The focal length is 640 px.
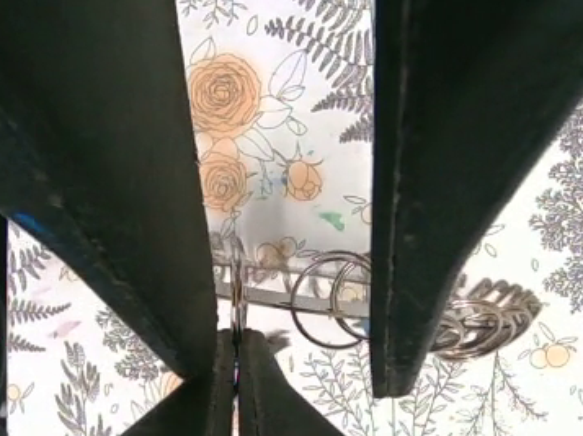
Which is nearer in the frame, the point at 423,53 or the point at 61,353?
the point at 423,53

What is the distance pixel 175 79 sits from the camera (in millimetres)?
100

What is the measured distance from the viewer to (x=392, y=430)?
0.969 feet

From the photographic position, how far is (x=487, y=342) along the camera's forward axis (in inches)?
11.41

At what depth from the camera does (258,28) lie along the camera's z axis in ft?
1.013

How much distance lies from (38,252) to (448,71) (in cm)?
31.0

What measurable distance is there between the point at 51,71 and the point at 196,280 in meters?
0.055

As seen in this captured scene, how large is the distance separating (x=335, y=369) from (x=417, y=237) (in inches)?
9.53

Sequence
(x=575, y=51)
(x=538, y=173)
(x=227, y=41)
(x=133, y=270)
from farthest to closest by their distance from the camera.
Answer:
(x=227, y=41)
(x=538, y=173)
(x=133, y=270)
(x=575, y=51)

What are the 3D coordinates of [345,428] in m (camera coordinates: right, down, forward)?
(0.025, 0.099, 0.299)

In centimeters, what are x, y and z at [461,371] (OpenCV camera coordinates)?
(7.6, 6.9, 29.1)

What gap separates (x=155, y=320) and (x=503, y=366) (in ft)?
0.767

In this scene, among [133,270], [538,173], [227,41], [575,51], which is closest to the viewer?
[575,51]

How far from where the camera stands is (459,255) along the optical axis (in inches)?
2.77

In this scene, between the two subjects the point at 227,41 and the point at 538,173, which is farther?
the point at 227,41

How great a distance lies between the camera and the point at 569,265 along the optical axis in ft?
0.938

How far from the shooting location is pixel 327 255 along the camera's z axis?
0.301 metres

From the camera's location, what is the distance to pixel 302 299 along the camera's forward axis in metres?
0.303

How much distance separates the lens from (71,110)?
0.065 meters

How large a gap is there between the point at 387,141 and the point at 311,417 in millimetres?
49

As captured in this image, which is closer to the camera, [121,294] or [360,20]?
[121,294]

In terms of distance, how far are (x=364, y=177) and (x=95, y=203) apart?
0.775ft

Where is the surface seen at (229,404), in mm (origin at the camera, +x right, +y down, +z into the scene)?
(-9, 28, 96)
